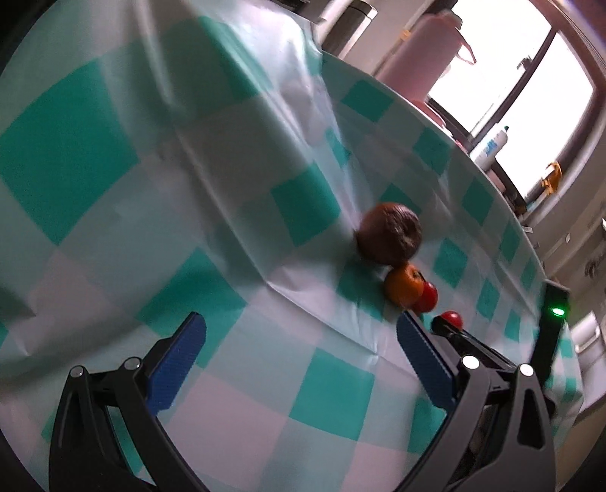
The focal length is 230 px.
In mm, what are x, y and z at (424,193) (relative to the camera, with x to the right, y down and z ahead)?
(160, -73, 269)

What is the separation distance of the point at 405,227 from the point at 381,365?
12.9 centimetres

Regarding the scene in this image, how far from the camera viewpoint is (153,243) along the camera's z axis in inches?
3.91

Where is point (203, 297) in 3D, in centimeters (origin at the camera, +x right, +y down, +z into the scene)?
(-6.0, 3.0, 13.2)

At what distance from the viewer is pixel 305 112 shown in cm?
16.4

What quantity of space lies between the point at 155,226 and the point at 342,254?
164 mm

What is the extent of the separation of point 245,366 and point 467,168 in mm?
372

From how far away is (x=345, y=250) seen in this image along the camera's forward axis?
221mm

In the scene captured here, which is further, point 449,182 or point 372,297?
point 449,182

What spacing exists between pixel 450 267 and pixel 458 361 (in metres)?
0.26

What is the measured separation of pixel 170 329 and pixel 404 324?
127mm

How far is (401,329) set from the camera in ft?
0.34

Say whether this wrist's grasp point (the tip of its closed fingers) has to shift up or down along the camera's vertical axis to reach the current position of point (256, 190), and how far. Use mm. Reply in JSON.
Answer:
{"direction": "up", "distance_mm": 70}

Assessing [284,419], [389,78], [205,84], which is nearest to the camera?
[205,84]

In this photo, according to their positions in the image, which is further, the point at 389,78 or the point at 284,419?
the point at 389,78

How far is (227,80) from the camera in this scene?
9.0cm

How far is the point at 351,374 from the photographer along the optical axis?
153 millimetres

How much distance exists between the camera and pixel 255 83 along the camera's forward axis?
0.338 feet

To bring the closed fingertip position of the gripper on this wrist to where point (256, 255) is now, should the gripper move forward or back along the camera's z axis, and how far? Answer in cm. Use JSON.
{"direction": "forward", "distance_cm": 2.6}

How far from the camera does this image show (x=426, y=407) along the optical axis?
16.0 centimetres

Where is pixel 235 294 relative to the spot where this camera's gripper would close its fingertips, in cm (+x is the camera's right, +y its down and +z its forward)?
(-4.4, -0.5, 1.9)

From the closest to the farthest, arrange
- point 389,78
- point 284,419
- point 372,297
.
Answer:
1. point 284,419
2. point 372,297
3. point 389,78

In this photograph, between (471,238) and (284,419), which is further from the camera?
(471,238)

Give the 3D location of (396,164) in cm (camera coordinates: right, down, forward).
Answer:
(12.0, -10.7, 26.5)

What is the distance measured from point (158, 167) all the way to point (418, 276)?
237 millimetres

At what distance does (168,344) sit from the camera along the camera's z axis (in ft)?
0.25

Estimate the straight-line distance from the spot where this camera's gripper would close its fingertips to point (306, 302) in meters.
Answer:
0.05
